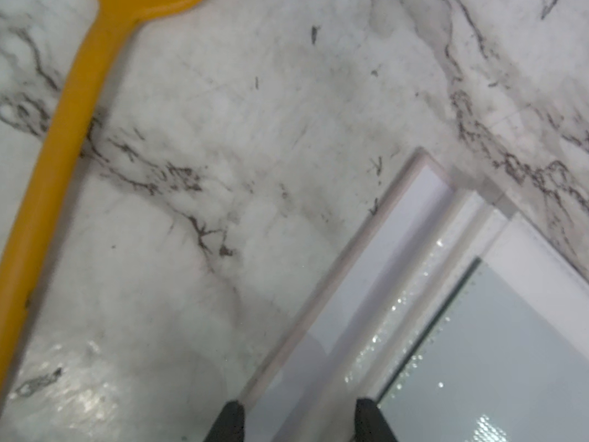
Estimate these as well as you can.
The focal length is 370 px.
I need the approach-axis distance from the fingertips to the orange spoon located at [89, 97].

0.9 inches

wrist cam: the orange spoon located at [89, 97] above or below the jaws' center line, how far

2.8 inches up

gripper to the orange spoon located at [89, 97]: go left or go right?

left

